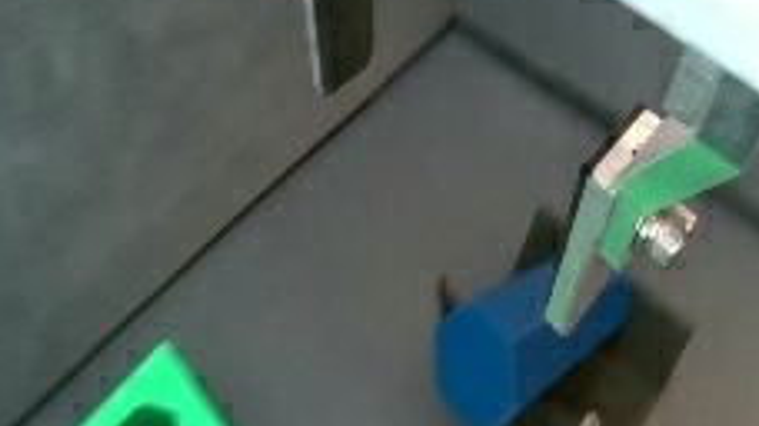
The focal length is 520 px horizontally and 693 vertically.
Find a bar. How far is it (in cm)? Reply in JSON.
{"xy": [527, 337], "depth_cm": 24.0}
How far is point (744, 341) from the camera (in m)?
0.35
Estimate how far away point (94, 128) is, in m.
0.41
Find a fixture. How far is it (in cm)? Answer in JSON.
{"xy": [627, 411], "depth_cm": 33.6}
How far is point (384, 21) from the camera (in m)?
0.51
